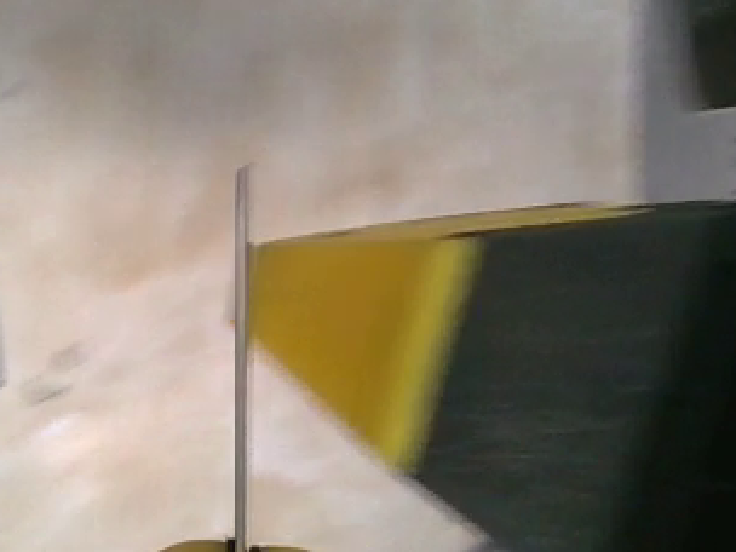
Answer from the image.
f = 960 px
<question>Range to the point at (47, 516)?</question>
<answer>Somewhere near 9.3 inches.</answer>
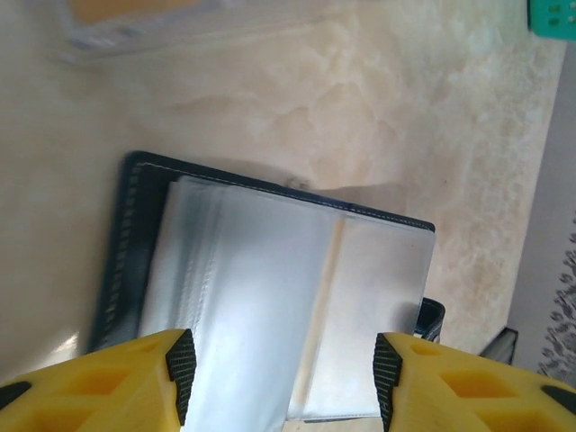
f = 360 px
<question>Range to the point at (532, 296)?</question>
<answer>Somewhere near 20.7 inches.</answer>
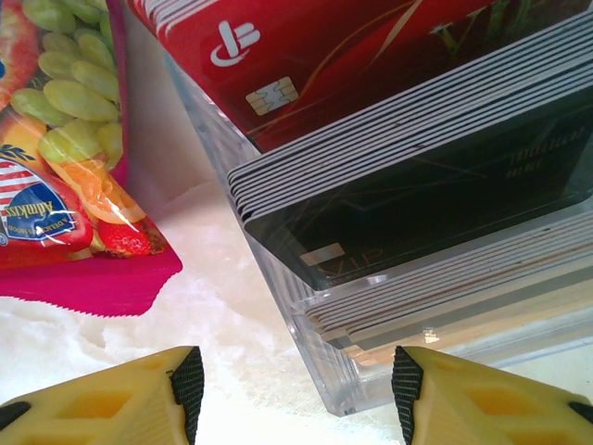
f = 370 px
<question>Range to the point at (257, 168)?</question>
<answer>Somewhere near 2.7 inches.</answer>
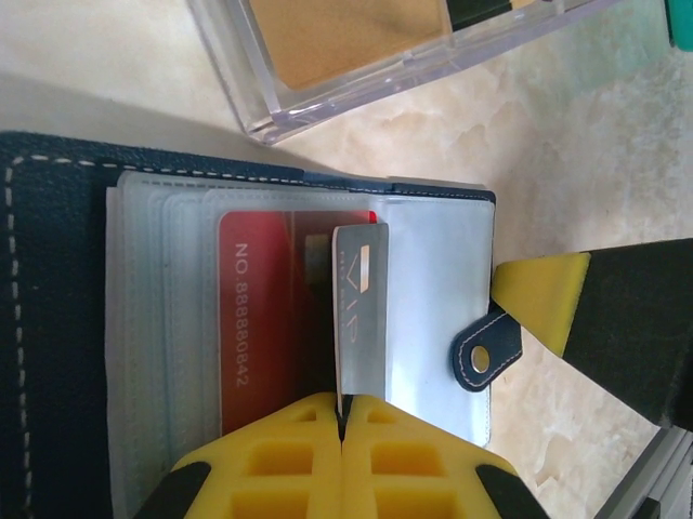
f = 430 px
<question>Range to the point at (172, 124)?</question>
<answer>Somewhere near 3.5 inches.</answer>
